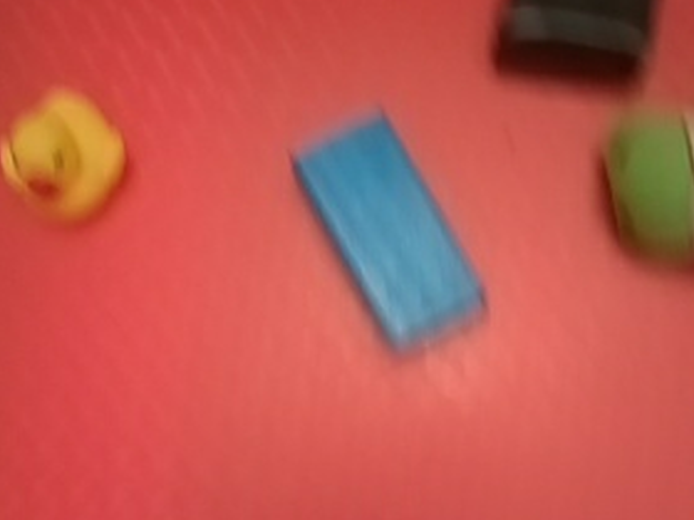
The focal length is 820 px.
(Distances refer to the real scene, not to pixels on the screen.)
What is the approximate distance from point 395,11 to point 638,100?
0.079 metres

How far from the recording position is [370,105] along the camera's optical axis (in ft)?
0.835

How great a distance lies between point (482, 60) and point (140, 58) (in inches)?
4.11

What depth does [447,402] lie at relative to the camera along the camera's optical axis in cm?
23.3

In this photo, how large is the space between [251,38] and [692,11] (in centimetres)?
13.5

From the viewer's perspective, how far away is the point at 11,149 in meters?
0.227

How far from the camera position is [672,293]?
236mm

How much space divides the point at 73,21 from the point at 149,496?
0.486 ft

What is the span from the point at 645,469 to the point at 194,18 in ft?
0.629

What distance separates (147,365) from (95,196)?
0.165ft

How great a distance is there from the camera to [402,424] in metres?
0.233

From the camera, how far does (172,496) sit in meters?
0.232

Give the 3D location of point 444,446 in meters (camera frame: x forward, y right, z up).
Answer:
(0.231, 0.028, -0.053)

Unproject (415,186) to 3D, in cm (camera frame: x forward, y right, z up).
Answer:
(23.6, 1.9, 2.1)

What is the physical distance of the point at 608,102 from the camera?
0.250 metres

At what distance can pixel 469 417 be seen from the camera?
23.2cm

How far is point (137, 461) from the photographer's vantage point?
0.769 ft

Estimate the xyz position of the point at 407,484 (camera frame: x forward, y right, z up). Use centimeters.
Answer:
(22.9, 1.7, -6.4)
